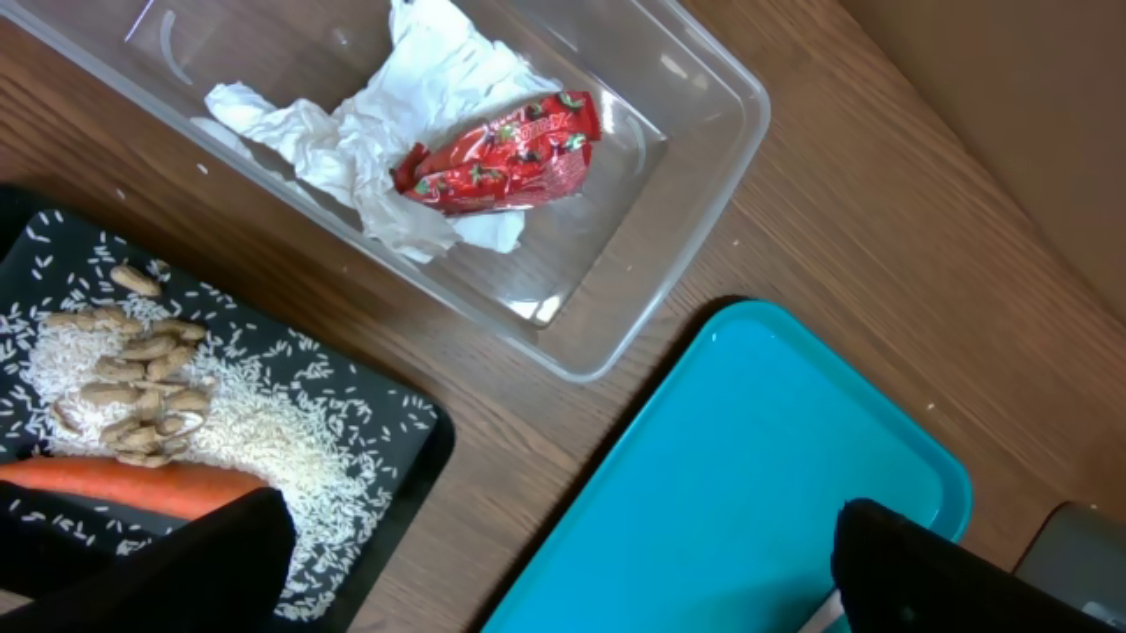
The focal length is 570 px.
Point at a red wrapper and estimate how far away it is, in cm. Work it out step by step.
Position in the image: (514, 164)
Endpoints: (411, 199), (600, 130)
Apparent span = √((600 - 411)² + (199 - 130)²) = 201 px
Real span ≈ 11.3 cm
Distance from the camera = focal length · real span / apparent span = 570 · 11.3 / 201 = 32.0 cm
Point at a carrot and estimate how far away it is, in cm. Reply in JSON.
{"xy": [182, 489], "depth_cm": 32.0}
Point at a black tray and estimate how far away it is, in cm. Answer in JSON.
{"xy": [416, 451], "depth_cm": 36.8}
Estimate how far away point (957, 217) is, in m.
0.46
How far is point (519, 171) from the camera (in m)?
0.31
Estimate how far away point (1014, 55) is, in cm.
36.3
